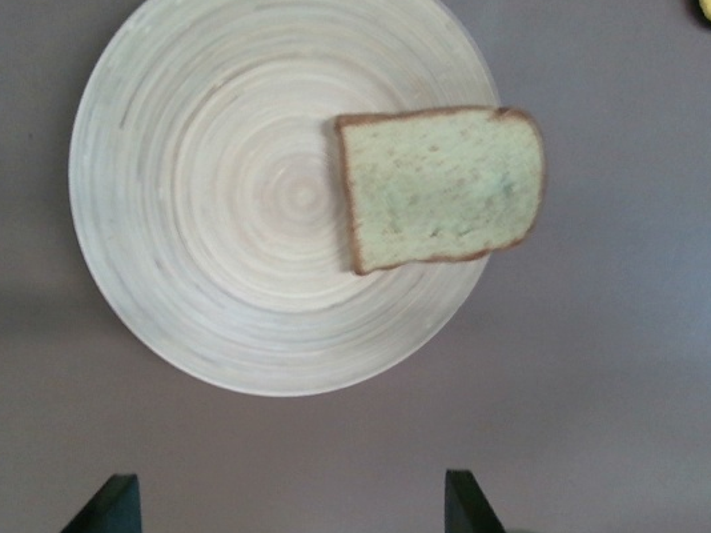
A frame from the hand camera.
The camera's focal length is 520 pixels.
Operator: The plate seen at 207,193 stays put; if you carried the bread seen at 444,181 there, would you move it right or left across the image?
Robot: Left
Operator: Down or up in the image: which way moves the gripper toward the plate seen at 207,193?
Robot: Up
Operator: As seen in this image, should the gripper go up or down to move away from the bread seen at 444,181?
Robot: Down
